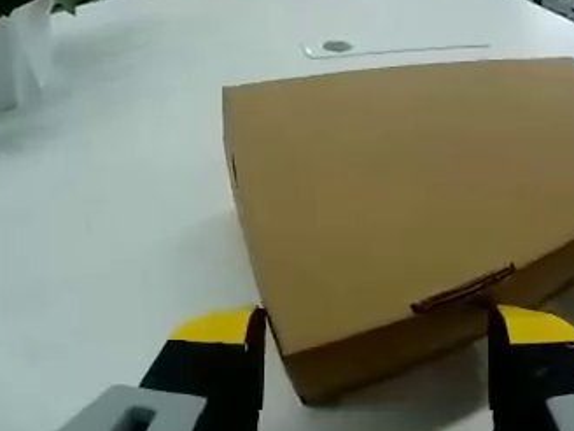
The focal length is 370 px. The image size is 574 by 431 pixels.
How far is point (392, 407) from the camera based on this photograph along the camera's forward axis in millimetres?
161

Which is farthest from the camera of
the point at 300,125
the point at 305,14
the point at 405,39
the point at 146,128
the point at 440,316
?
the point at 305,14

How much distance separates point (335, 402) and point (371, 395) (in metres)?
0.018

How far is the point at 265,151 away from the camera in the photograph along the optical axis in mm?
157

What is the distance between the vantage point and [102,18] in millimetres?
644

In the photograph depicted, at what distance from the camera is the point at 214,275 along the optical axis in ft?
0.732

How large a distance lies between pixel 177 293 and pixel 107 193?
0.118m

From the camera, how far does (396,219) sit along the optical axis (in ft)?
0.416

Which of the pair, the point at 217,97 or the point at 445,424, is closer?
the point at 445,424

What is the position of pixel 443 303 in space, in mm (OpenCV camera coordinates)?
(46, 29, 104)

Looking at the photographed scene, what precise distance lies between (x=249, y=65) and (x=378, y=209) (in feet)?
1.141

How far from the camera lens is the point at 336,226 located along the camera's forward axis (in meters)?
0.127

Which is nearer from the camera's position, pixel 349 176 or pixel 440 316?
pixel 440 316

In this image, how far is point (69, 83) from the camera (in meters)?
0.428

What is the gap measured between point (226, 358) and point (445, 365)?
132 mm

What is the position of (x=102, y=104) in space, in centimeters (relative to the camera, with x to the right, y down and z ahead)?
(-22.0, -11.4, 37.7)

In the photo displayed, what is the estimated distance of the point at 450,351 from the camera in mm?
175

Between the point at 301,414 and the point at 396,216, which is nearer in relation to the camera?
the point at 396,216

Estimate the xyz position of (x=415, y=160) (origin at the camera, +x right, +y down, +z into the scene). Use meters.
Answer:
(0.054, -0.023, 0.148)

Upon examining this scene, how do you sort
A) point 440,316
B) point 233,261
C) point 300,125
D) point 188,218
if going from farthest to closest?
point 188,218 → point 233,261 → point 300,125 → point 440,316

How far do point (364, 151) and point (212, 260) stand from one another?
126mm

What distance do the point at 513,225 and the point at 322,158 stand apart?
0.266 feet

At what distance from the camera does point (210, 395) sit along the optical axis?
77 mm
